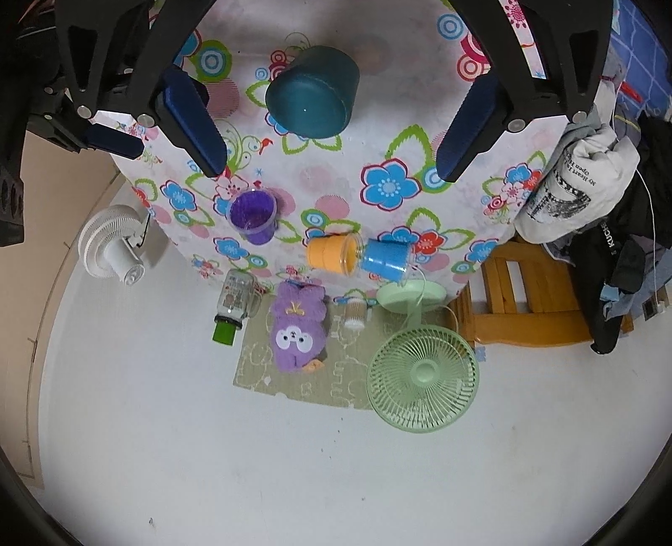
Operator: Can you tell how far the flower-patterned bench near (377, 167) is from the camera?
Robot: 0.324m
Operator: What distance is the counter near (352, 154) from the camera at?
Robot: 0.313m
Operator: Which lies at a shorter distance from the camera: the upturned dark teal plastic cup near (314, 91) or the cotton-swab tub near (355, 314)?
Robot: the upturned dark teal plastic cup
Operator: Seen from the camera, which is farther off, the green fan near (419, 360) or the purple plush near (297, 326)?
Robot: the purple plush
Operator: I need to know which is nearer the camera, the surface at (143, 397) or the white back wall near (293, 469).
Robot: the white back wall near (293, 469)
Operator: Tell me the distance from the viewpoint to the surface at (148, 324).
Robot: 0.709m
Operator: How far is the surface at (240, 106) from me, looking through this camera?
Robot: 0.262m
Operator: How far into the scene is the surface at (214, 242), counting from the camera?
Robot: 0.538m
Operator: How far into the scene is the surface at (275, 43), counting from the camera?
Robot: 0.195m
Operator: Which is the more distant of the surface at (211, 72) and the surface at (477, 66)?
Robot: the surface at (211, 72)
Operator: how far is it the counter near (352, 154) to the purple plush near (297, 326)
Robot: 0.428m
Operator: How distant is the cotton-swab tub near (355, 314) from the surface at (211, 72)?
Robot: 0.605m
